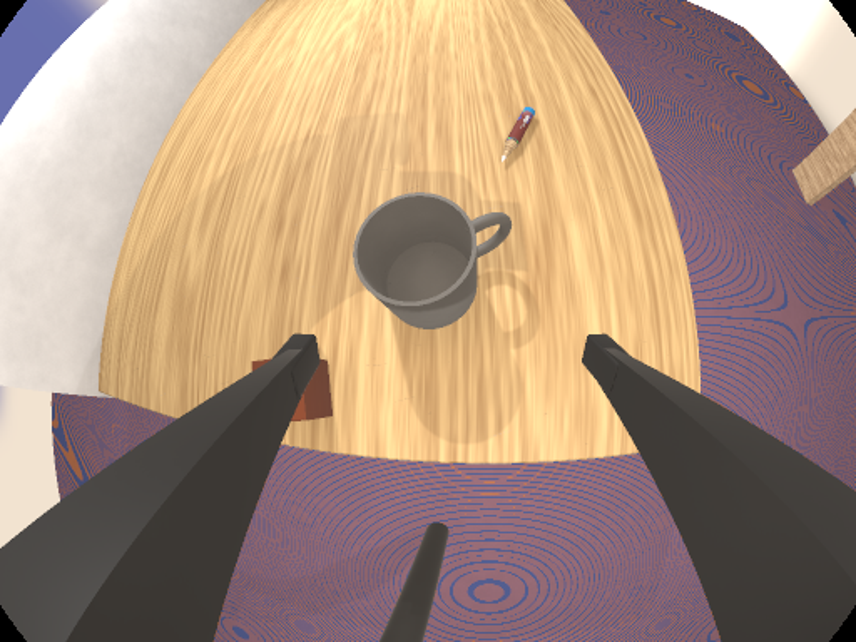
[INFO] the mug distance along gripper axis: 19.6 cm
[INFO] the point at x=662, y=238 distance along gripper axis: 17.9 cm
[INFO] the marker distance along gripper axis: 25.6 cm
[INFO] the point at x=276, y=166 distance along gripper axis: 31.1 cm
